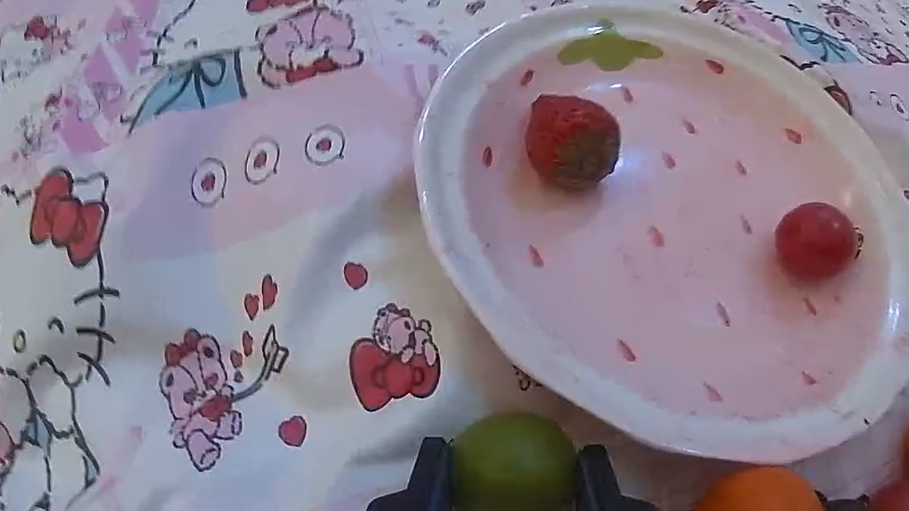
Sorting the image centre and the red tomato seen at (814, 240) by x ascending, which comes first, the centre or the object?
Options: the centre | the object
the centre
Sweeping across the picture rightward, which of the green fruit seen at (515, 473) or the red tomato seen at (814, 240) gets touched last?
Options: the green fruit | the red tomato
the red tomato
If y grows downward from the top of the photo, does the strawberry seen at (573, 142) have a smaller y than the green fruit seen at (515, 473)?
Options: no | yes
yes
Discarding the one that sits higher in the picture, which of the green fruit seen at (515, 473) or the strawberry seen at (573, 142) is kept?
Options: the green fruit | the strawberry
the green fruit
